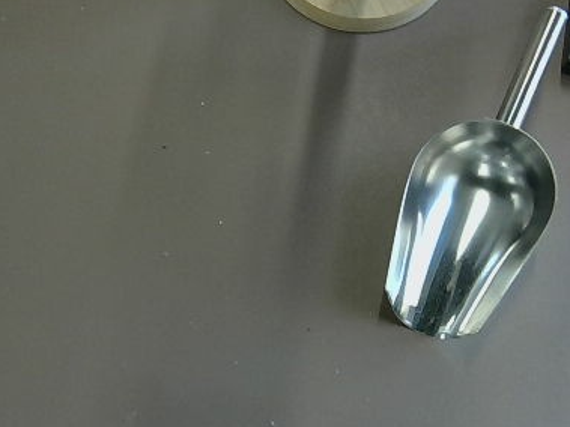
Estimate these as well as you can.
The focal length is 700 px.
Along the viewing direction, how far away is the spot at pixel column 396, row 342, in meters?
0.459 meters
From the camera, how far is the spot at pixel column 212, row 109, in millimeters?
517 millimeters
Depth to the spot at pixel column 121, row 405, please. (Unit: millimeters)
454 millimeters
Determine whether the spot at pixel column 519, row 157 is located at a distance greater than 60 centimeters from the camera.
no
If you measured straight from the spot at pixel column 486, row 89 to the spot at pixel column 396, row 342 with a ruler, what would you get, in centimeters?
20.2 centimeters
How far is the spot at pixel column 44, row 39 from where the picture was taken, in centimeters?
54.1 centimeters
